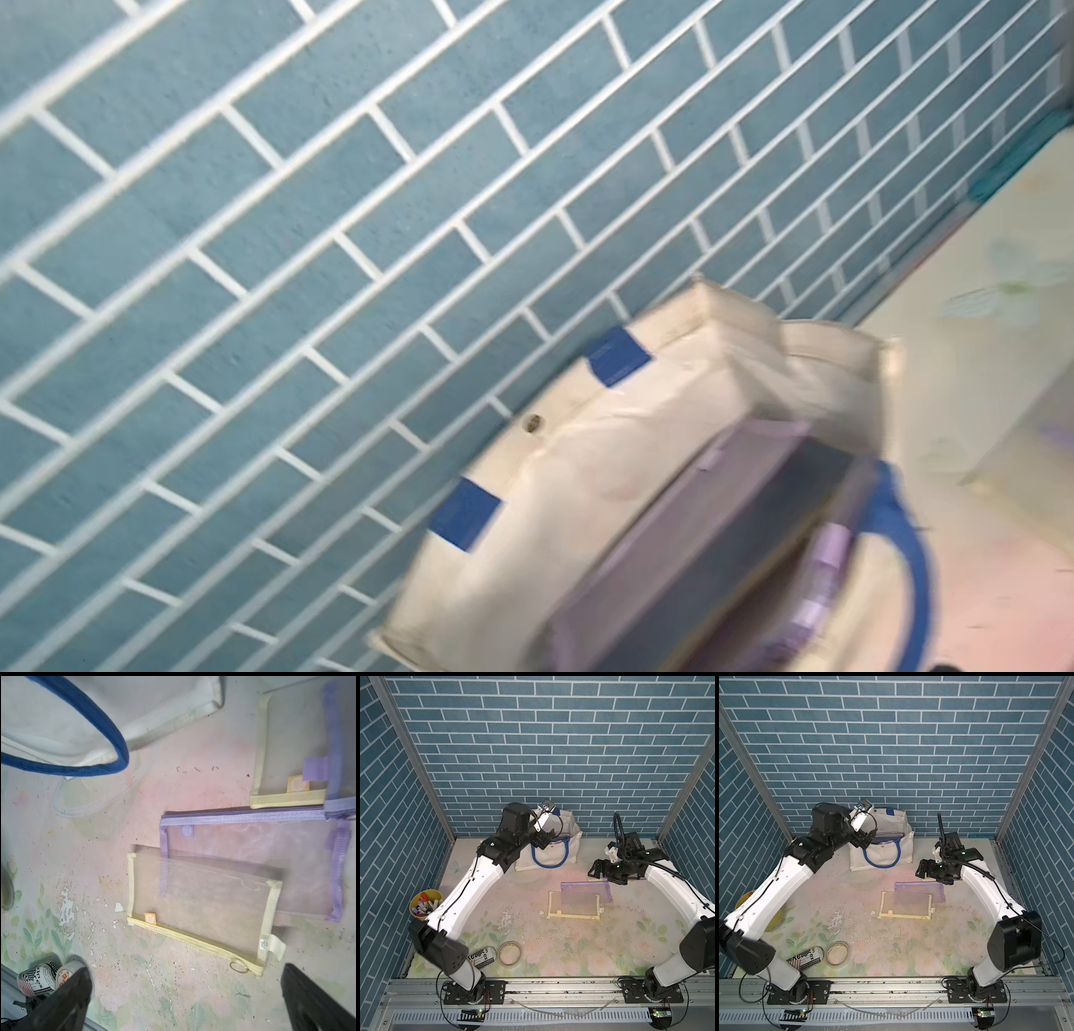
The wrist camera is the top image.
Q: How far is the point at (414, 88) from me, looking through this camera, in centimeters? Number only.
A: 37
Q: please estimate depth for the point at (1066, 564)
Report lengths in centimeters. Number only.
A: 35
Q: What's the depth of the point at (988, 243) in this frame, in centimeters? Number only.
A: 53
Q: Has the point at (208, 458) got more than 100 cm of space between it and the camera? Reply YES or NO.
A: NO.
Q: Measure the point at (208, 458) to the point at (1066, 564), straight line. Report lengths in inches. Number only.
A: 23
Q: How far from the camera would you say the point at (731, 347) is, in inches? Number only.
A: 16
